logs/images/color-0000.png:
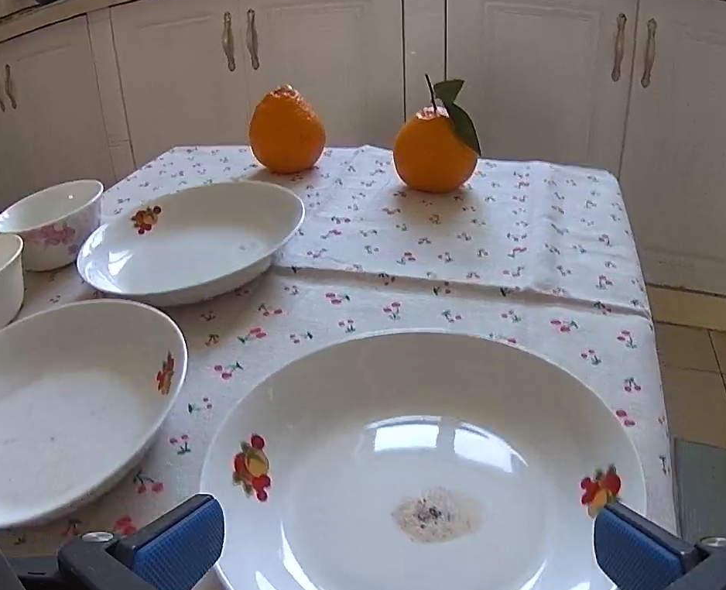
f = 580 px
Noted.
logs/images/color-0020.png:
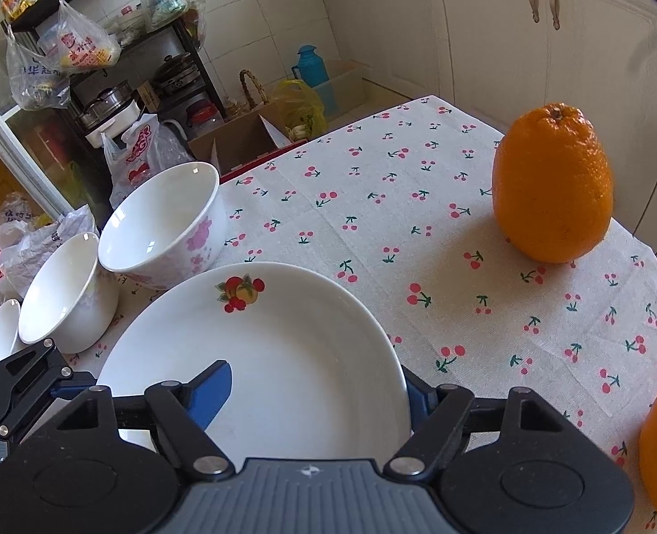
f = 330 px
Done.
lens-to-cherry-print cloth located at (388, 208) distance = 23.7 cm.
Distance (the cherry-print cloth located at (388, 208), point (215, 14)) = 158.6 cm.
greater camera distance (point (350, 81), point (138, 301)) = Point (350, 81).
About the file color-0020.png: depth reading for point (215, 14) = 117.0 cm.
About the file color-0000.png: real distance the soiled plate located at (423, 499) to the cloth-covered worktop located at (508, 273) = 22.0 cm.
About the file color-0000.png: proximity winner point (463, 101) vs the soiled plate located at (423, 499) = The soiled plate located at (423, 499).
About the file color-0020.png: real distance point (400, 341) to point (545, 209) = 10.8 cm.
